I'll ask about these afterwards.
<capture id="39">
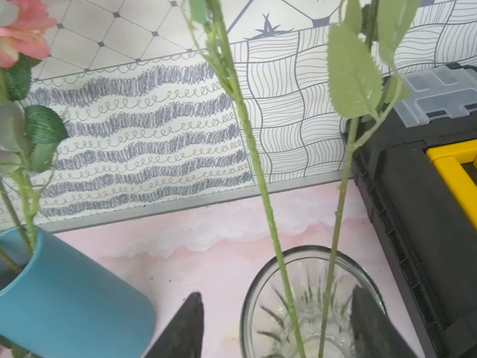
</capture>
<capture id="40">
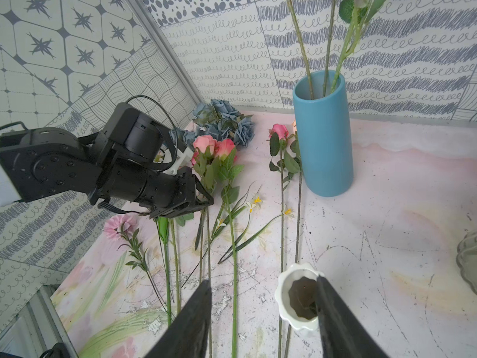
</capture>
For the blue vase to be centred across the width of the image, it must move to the left.
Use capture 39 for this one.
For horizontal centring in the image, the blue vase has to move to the right.
